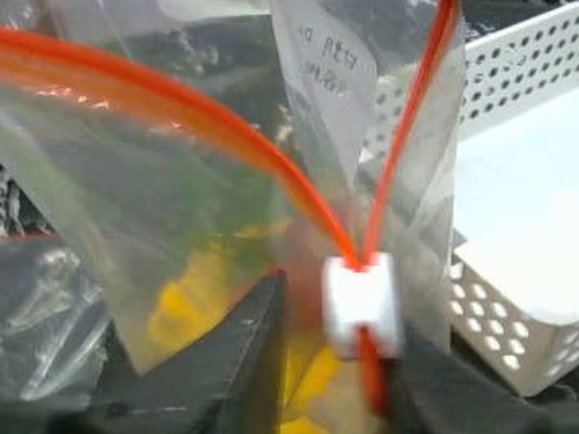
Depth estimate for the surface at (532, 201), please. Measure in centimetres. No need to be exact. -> 44
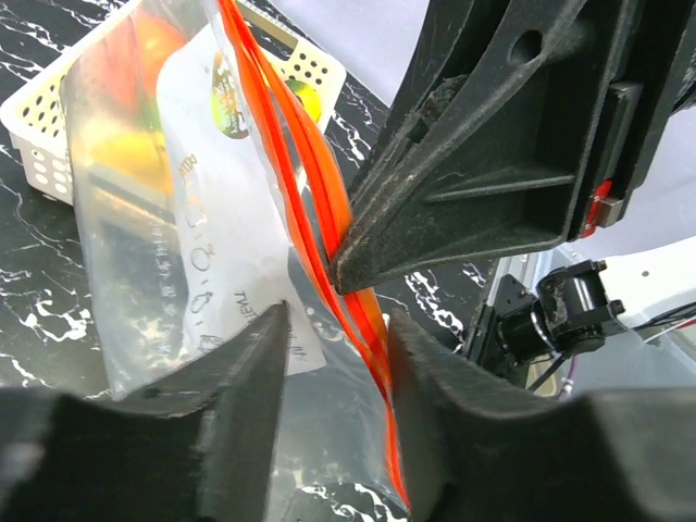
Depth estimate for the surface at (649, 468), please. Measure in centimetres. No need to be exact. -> 3
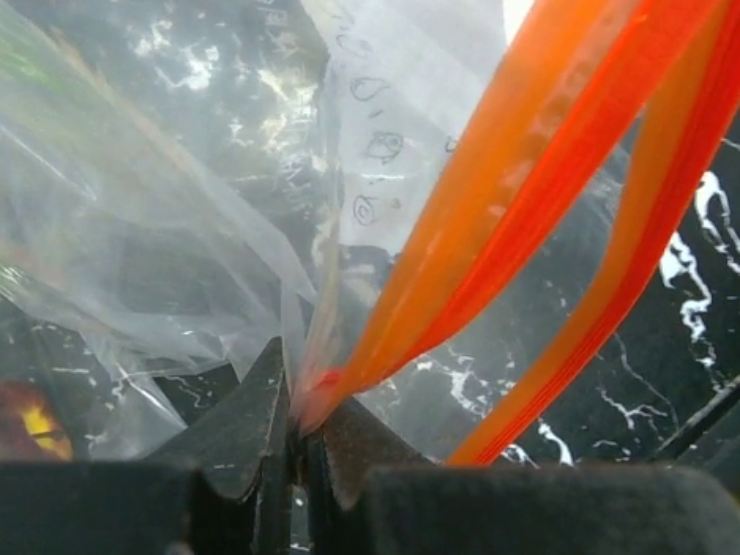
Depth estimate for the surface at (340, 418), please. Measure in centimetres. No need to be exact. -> 10
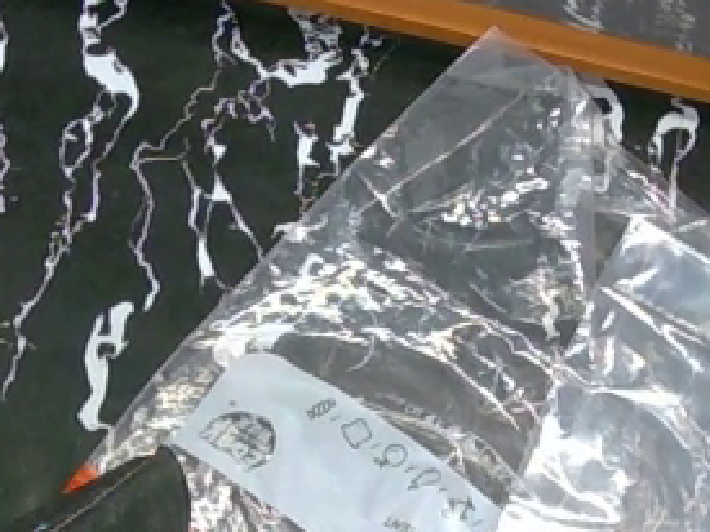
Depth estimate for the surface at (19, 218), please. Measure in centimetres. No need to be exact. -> 42
